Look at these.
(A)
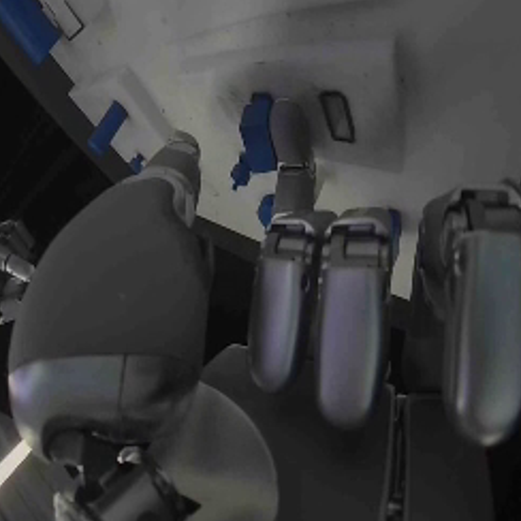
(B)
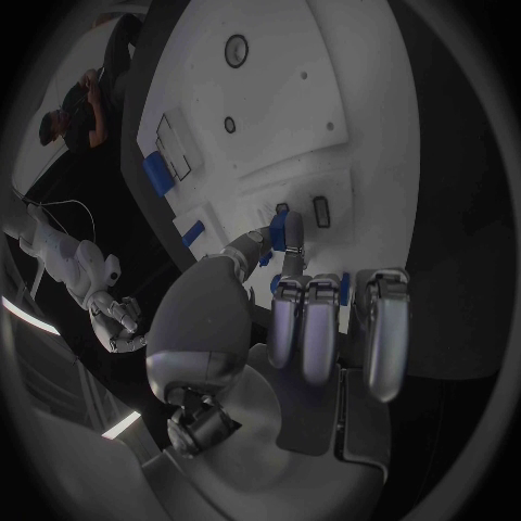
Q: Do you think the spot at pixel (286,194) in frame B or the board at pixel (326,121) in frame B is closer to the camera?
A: The board at pixel (326,121) in frame B
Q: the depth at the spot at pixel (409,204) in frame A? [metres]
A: About 0.145 metres
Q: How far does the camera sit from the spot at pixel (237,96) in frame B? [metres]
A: About 0.088 metres
